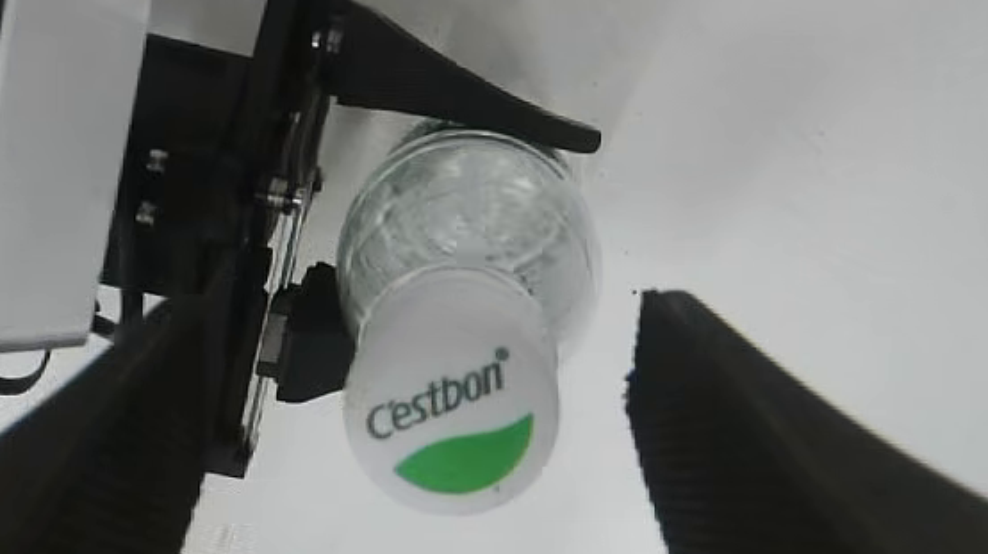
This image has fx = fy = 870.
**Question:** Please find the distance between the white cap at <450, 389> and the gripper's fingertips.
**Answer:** About 1.3 cm.

